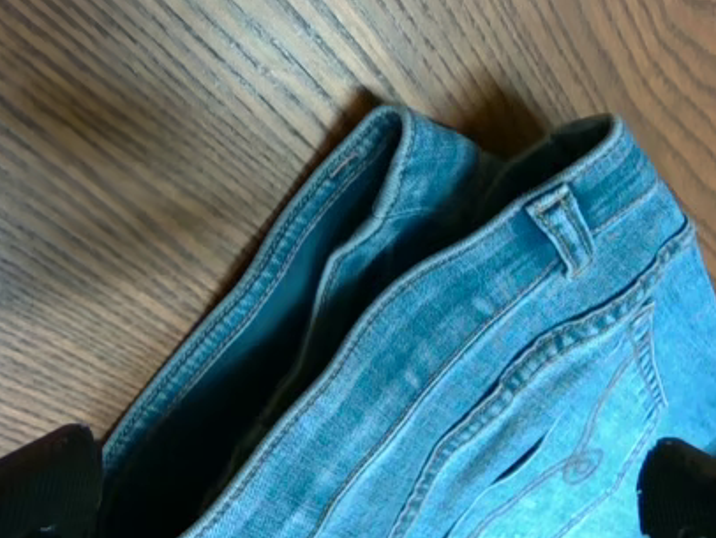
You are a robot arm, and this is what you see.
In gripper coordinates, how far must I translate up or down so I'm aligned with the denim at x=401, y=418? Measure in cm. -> 5.2 cm down.
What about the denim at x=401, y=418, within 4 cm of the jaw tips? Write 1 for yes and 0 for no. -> 0
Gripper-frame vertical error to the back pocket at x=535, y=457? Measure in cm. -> 11.4 cm down.
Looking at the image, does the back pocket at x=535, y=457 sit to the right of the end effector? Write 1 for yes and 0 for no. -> 1
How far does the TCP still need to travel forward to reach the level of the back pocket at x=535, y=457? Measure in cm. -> Roughly 11.2 cm.
